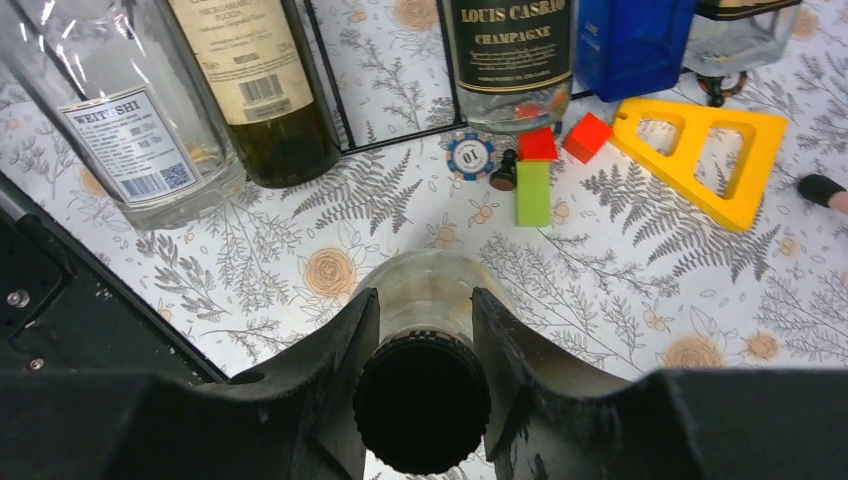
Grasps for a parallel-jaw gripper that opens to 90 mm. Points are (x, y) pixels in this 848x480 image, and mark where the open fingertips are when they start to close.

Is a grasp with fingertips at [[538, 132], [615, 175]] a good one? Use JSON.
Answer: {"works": false, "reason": "blocked"}

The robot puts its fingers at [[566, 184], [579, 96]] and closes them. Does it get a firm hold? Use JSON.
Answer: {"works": false, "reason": "blocked"}

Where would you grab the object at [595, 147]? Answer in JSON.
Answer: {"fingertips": [[560, 124], [607, 159]]}

